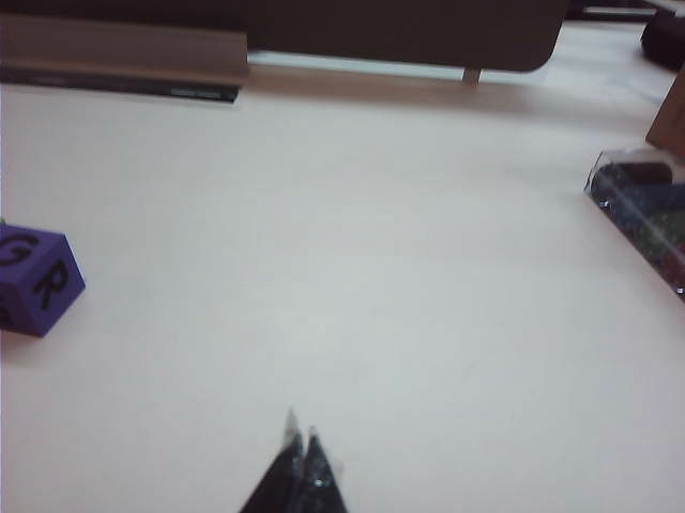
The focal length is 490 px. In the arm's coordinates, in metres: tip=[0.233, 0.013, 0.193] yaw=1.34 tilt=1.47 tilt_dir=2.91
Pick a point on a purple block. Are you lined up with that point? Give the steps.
Purple block: at (41, 282)
Going straight down, the gripper lands: below the picture
Gap right in the picture ≈ -0.190 m
Gap up in the picture ≈ 0.183 m
Picture right, in the arm's axes = (cos(yaw), sin(yaw)) = (cos(1.34), sin(1.34)) = (0.229, 0.973)
Picture up, in the arm's axes = (-sin(yaw), cos(yaw)) = (-0.973, 0.229)
Move = gap right × picture right + gap up × picture up = -0.190 × (0.229, 0.973) + 0.183 × (-0.973, 0.229) = (-0.222, -0.143) m
Target = tip + move = (0.233, 0.013) + (-0.222, -0.143) = (0.011, -0.130) m
Length of the move = √((-0.222)² + (-0.143)²) = 0.264 m
Lined up (within 0.02 m)? 0.264 ≥ 0.02, so no
